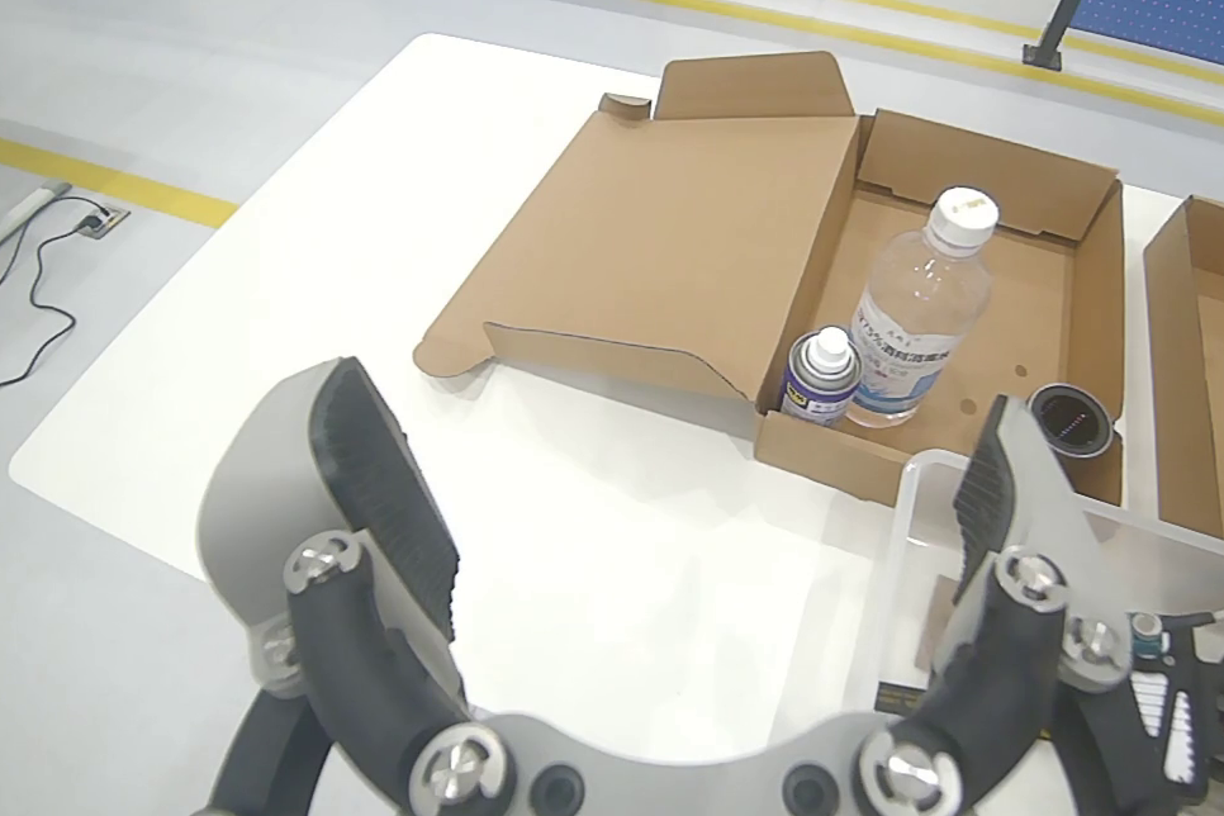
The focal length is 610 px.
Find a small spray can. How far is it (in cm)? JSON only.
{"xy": [822, 369], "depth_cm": 34.0}
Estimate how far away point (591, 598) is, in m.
0.373
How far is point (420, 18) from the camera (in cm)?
224.2
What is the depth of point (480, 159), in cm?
59.0
